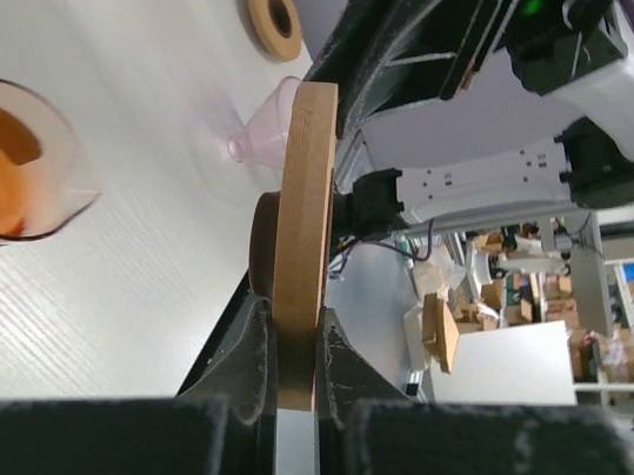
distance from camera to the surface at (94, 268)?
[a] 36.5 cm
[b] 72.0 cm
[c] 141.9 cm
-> a
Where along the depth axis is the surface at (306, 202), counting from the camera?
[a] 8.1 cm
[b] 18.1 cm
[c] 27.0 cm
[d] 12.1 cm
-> d
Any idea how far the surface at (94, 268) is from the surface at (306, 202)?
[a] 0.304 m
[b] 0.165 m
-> a
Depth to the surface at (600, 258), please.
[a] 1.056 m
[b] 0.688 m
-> a
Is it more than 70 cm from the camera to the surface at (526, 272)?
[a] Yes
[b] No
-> a
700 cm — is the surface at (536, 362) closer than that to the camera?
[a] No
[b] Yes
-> b
